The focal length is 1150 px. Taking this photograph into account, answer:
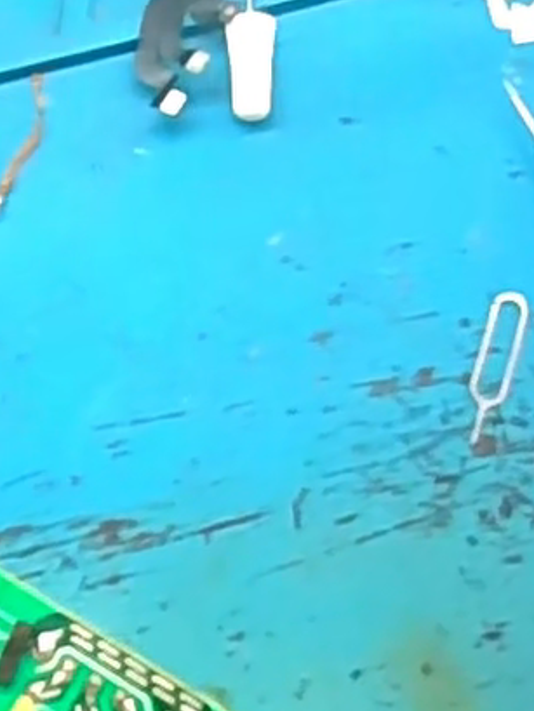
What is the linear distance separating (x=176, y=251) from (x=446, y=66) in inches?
2.95

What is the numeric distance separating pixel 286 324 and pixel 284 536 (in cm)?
4.3

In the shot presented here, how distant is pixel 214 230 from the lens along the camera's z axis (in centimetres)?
24.5

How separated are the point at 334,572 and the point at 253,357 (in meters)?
0.045

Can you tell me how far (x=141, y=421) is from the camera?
0.235 meters

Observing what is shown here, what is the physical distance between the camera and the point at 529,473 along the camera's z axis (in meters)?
0.238

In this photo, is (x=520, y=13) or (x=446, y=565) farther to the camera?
(x=520, y=13)

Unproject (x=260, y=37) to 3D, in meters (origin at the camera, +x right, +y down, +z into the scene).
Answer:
(-0.001, -0.070, 0.250)

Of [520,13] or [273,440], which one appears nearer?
[273,440]

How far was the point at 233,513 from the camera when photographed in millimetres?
232

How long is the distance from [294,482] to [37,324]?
0.203 feet

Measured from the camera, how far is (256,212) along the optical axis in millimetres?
247

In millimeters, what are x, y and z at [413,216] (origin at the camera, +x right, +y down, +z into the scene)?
(31, -30, 249)

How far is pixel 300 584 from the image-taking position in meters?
0.230

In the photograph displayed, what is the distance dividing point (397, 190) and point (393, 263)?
1.7 cm

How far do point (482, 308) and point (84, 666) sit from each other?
108 millimetres

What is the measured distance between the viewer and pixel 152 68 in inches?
9.77

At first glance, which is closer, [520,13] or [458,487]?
[458,487]

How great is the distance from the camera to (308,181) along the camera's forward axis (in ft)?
0.819

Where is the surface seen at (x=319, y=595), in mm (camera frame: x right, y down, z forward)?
(10, 46, 230)

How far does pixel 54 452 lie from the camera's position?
0.762 feet
